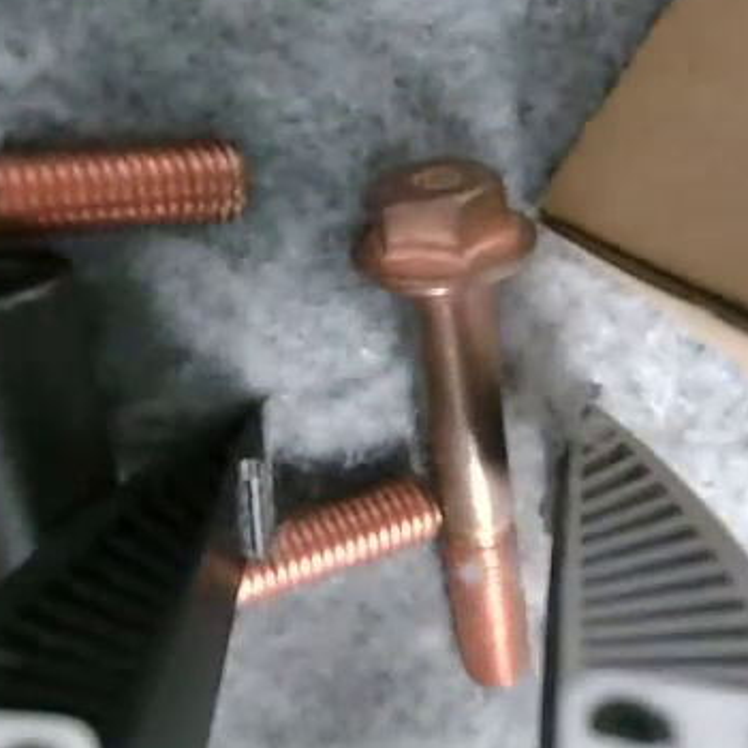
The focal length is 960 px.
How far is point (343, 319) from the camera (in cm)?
11.4
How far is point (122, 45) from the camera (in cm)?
9.9
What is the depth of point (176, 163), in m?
0.098
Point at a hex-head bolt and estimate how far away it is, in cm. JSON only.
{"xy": [443, 238], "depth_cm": 10.1}
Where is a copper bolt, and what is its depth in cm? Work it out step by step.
Location: (370, 526)
Opposite edges: (244, 571), (435, 502)
Span in the image = √((435 − 244)² + (571 − 502)²) = 203 px
Physical span ≈ 2.4 cm
Distance = focal length × physical span / span in the image = 960 × 2.4 / 203 = 11.3 cm
